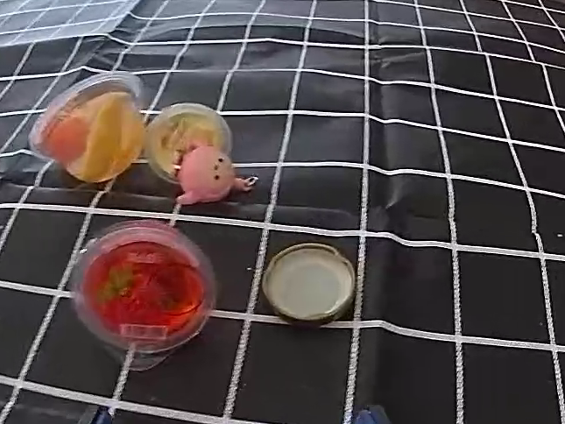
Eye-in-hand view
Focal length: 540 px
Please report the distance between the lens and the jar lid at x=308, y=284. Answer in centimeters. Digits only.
24.0
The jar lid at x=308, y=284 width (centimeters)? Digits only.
4.2
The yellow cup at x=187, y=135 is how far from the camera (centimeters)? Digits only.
28.3
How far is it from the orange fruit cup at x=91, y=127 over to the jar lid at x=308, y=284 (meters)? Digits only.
0.142
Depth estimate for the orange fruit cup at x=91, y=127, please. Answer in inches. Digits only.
10.8
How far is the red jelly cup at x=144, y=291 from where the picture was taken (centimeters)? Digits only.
21.6
